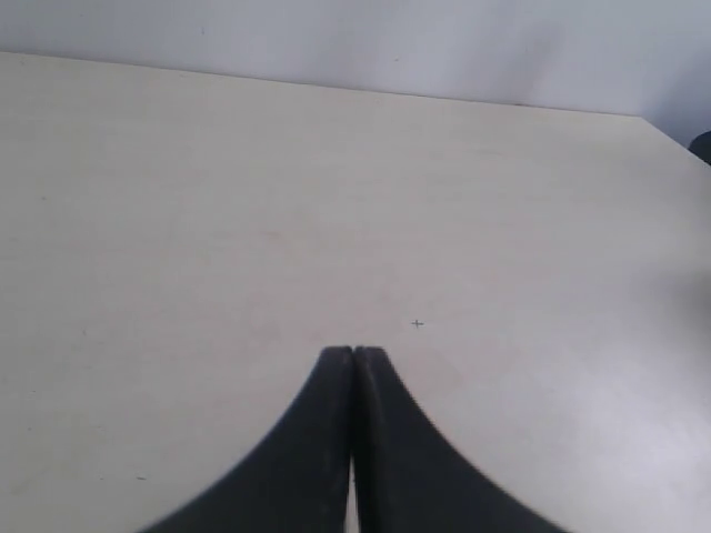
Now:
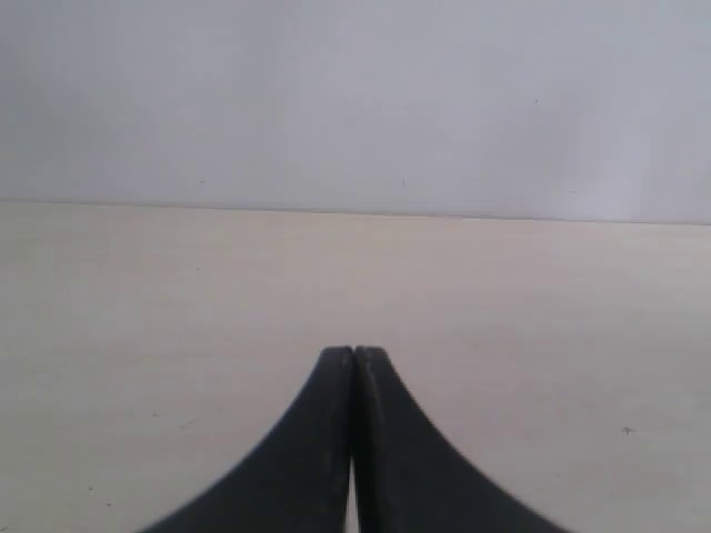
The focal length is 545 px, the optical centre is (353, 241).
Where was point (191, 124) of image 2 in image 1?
out of view
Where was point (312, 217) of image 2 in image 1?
[77, 65]
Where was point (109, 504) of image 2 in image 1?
out of view
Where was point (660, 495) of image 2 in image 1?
[437, 387]
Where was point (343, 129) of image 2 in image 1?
out of view
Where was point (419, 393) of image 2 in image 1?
[196, 295]
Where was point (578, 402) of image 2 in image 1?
[371, 294]
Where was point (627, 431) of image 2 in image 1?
[414, 321]
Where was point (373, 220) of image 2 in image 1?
[162, 76]
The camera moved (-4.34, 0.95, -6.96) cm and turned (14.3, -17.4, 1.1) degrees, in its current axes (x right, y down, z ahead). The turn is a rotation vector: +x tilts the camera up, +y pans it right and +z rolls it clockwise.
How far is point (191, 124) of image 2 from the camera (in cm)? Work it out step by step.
Same point in image 1: out of view, so can't triangulate
Estimated depth ~ 65.0 cm
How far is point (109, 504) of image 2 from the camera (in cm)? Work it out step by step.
Same point in image 1: out of view, so can't triangulate
Estimated depth ~ 31.8 cm
